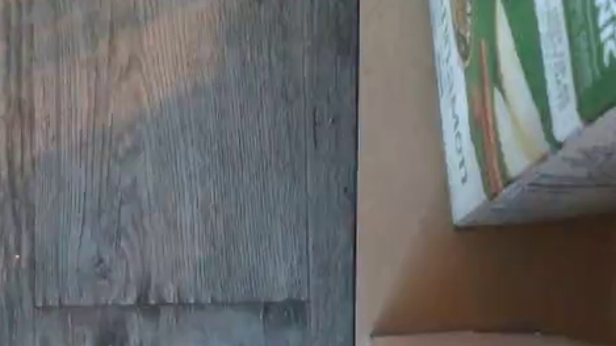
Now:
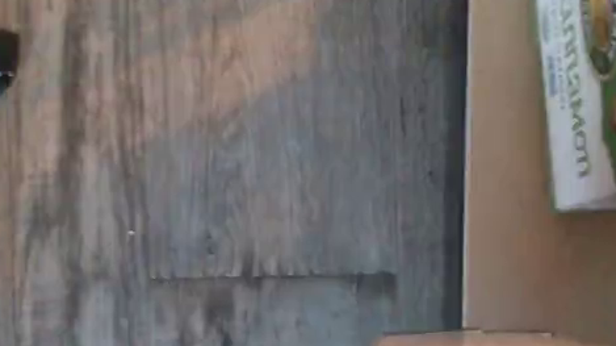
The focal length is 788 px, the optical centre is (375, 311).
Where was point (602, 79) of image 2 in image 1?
[464, 66]
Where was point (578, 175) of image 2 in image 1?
[461, 183]
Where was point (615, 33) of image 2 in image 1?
[468, 8]
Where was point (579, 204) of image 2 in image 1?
[468, 217]
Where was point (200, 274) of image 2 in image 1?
[91, 301]
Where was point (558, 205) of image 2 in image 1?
[455, 220]
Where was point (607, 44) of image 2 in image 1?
[465, 23]
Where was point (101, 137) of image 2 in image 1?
out of view
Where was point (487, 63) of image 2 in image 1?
[379, 63]
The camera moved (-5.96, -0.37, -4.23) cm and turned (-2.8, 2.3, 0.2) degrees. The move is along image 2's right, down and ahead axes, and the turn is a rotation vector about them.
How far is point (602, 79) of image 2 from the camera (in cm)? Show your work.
Match in image 1: (464, 66)
Lens distortion: small
Corrected for the turn = (464, 66) rotated by (2.8, -2.3, -0.2) degrees = (432, 24)
Shift in x = 432 - 602 = -170 px
Pixels from centre = 432 - 375 = 57 px
Depth = (focal length * move right - pixels from centre * move ahead) / shift = (788 * (-5.96) - 57 * (-4.23)) / (-170) = (-4696.48 - (-241.11)) / (-170) = -4455.37 / (-170) = 26.2 cm
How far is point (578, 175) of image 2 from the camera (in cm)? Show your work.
Match in image 1: (461, 183)
Lens distortion: small
Corrected for the turn = (461, 183) rotated by (2.8, -2.3, -0.2) degrees = (429, 143)
Shift in x = 429 - 578 = -149 px
Pixels from centre = 429 - 375 = 54 px
Depth = (focal length * move right - pixels from centre * move ahead) / shift = (788 * (-5.96) - 54 * (-4.23)) / (-149) = (-4696.48 - (-228.42)) / (-149) = -4468.06 / (-149) = 30.0 cm
